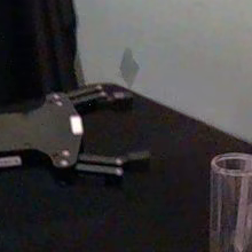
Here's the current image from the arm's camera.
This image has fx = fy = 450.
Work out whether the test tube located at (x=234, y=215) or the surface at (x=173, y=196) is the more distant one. The surface at (x=173, y=196)
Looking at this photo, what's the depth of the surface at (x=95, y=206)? 52.0cm
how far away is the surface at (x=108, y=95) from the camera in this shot 43.2cm
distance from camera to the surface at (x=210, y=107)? 69.0cm
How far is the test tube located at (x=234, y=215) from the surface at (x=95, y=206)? 39.7cm
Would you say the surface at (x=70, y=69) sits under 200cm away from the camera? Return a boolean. True
